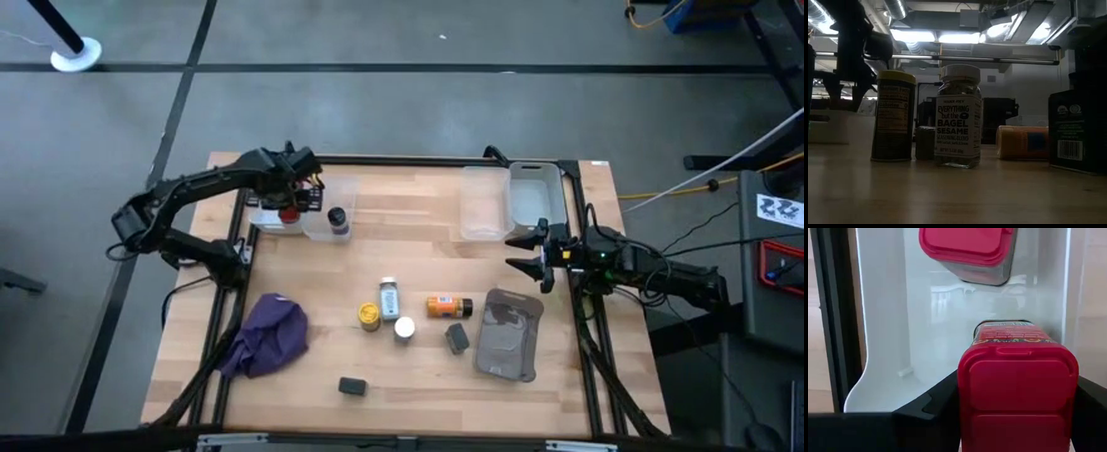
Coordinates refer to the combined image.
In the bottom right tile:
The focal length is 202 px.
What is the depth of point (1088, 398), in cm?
7.3
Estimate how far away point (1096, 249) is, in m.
0.177
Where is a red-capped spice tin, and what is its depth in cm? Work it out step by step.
Position in the image: (1017, 383)
Opposite edges: (958, 386), (1076, 386)
Span in pixels = 1076 - 958 = 118 px
Physical span ≈ 4.5 cm
Depth = focal length × physical span / span in pixels = 202 × 4.5 / 118 = 7.7 cm
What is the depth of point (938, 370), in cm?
21.1
